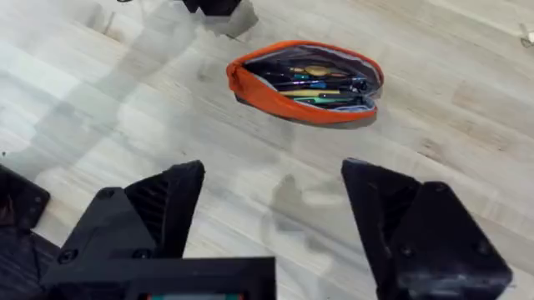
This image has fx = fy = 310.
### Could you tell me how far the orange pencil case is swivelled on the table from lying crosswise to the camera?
about 13°

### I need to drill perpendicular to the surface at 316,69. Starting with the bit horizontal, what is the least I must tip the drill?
about 74°

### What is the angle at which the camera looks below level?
about 82°

